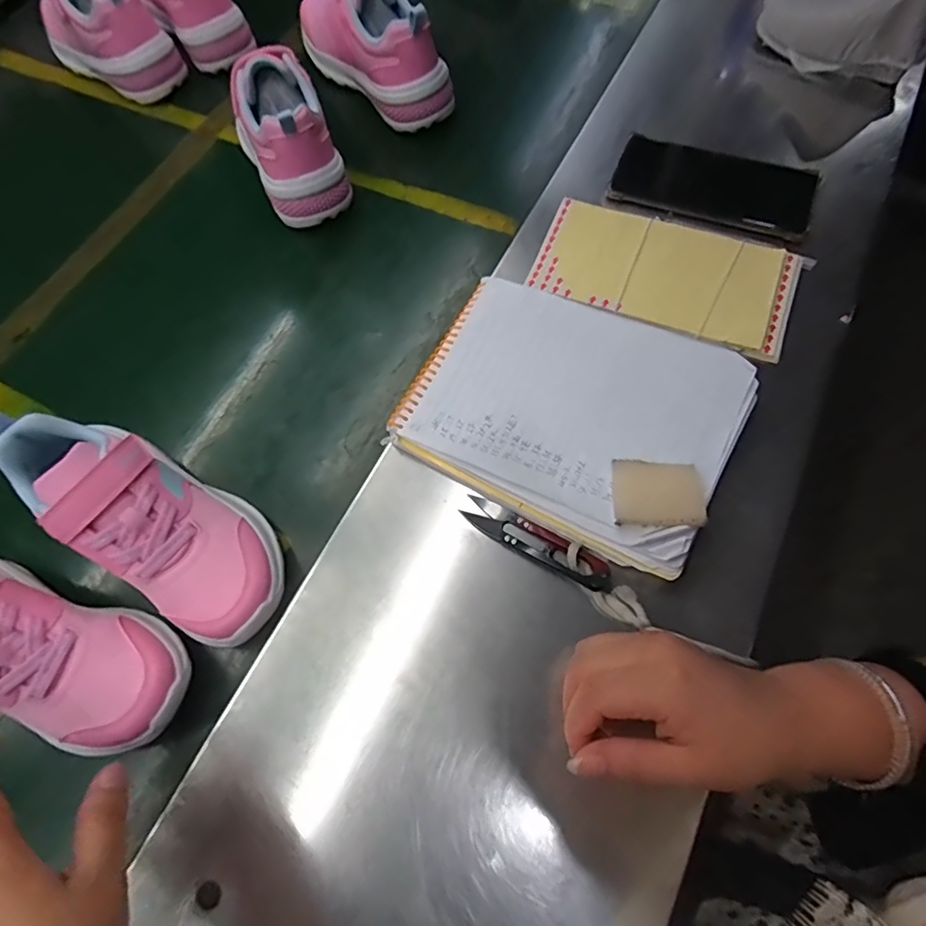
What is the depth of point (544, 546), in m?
0.328
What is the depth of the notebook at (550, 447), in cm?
36.3
